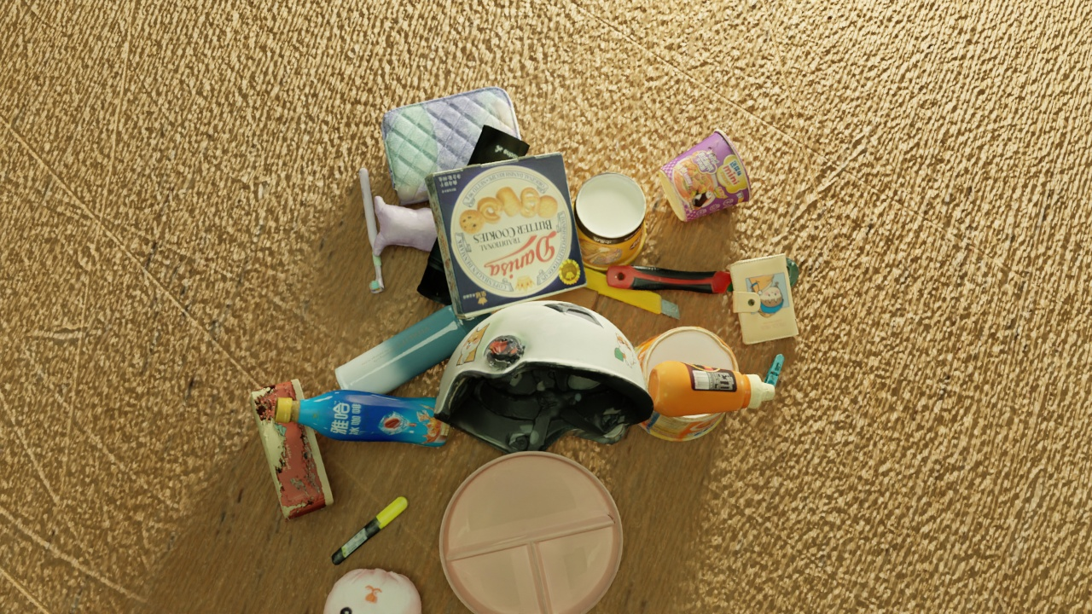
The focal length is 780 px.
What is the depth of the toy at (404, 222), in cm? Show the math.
Edges: (376, 236), (437, 236)
True size across the view ≈ 8.5 cm
Apparent size = 437 - 376 = 61 px
Depth = focal length · true size / apparent size = 780 · 8.5 / 61 = 108.7 cm
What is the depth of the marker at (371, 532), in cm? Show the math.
Edges: (331, 562), (407, 499)
True size across the view ≈ 12.9 cm
Apparent size = √((407 - 331)² + (562 - 499)²) = 99 px
Depth = focal length · true size / apparent size = 780 · 12.9 / 99 = 101.6 cm
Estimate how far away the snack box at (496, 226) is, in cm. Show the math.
Edges: (493, 162), (520, 301)
True size across the view ≈ 18.2 cm
Apparent size = √((520 - 493)² + (301 - 162)²) = 142 px
Depth = focal length · true size / apparent size = 780 · 18.2 / 142 = 100.0 cm
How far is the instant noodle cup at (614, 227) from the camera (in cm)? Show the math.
Edges: (605, 172), (605, 269)
True size across the view ≈ 13.3 cm
Apparent size = 269 - 172 = 97 px
Depth = focal length · true size / apparent size = 780 · 13.3 / 97 = 106.9 cm
